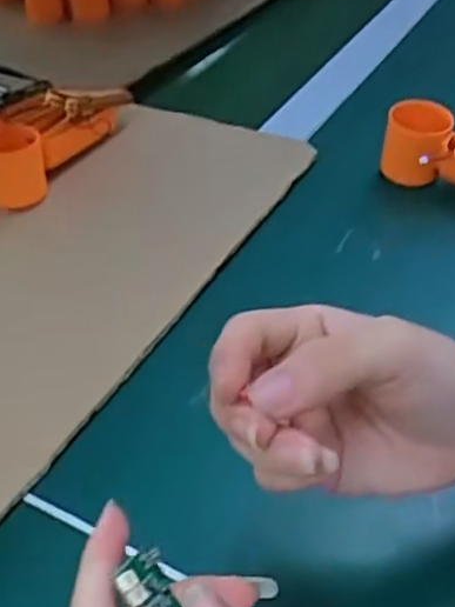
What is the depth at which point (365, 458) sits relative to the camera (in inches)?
11.10

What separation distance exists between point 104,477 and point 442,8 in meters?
0.627

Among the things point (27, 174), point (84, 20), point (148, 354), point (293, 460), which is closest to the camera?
point (293, 460)

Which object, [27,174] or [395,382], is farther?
[27,174]

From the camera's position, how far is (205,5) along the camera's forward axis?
87.2cm

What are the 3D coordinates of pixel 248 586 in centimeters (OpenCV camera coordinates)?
(0.7, 9.2, 24.5)

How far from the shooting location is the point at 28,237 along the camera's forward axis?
0.586 m

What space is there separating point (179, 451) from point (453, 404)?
6.55 inches

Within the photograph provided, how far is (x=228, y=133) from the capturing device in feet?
1.992

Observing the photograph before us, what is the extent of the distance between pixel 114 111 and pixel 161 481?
1.061ft

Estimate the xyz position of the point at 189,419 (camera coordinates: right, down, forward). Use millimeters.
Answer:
(-20, 63, 411)

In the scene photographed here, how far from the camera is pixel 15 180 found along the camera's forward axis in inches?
20.86

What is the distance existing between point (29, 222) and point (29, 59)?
0.311 meters

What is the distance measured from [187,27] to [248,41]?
142 mm

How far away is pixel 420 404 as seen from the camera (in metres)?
0.269

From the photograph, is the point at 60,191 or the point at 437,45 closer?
the point at 60,191

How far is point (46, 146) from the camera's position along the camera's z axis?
549mm

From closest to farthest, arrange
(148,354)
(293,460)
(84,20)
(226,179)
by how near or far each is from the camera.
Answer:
1. (293,460)
2. (148,354)
3. (226,179)
4. (84,20)

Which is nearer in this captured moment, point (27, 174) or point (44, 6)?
point (27, 174)

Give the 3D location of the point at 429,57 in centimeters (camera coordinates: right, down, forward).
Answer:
(18.9, -23.0, 73.4)

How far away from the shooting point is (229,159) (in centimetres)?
59.8

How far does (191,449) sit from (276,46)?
0.520 meters

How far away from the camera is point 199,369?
43.1 cm
